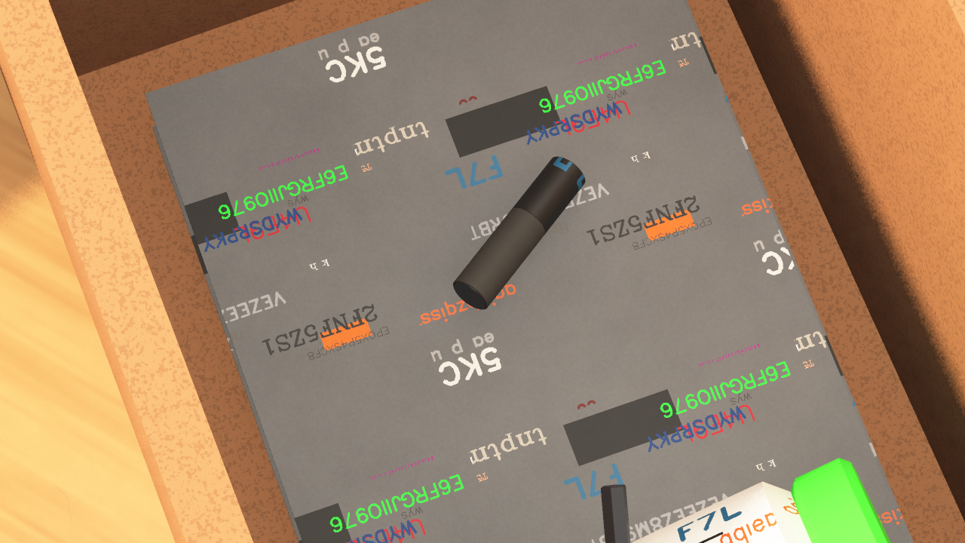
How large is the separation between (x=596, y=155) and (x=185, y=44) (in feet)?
0.39

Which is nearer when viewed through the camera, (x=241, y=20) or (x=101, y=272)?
(x=101, y=272)

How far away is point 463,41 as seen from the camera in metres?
0.80

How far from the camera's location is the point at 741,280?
0.78 metres

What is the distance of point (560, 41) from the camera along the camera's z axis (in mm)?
803

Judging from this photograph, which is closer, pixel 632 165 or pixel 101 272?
pixel 101 272

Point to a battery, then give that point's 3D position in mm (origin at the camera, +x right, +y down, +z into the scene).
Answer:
[519, 233], at (9, -9, 771)

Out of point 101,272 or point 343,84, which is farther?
point 343,84

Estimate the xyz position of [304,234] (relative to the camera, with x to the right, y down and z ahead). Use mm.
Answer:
(-45, -9, 785)

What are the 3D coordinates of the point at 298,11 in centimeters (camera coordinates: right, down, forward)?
(-4.9, -6.9, 83.1)

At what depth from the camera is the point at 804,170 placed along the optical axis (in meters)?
0.82

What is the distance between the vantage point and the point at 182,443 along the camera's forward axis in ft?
2.02

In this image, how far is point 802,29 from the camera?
771 millimetres

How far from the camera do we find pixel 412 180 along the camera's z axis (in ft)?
2.59

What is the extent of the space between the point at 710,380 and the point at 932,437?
6.1 cm

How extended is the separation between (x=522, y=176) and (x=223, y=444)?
0.10 metres

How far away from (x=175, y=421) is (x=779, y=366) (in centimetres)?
20.7

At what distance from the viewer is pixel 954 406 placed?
0.76 metres
